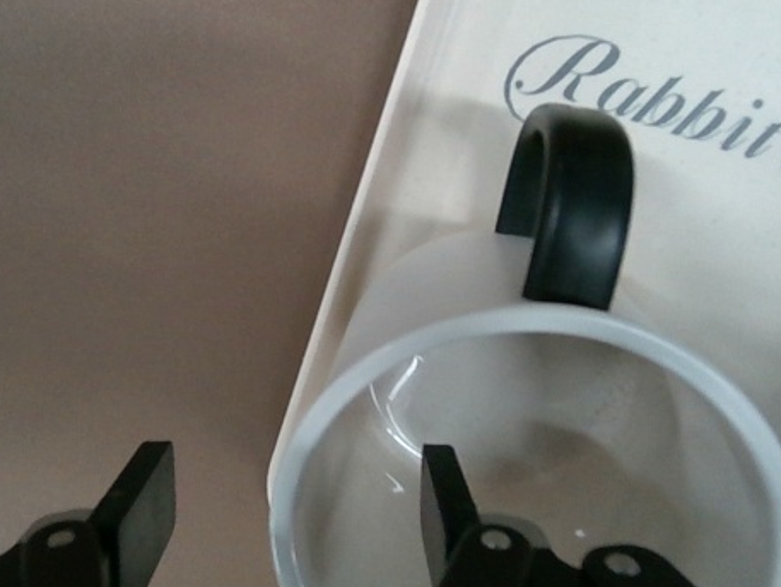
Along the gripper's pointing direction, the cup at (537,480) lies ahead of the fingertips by 0.04 meters.
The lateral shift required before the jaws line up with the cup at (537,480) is 0.07 meters right.
